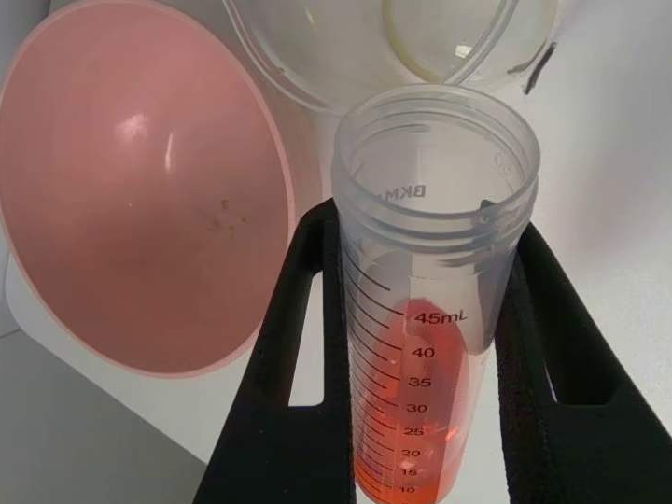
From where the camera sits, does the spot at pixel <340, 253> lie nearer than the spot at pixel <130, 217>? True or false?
True.
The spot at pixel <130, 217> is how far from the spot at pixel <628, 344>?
23.8 centimeters.
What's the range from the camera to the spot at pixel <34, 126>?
26.8 centimeters.
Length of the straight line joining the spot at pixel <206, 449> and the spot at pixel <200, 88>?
21.2 centimeters.
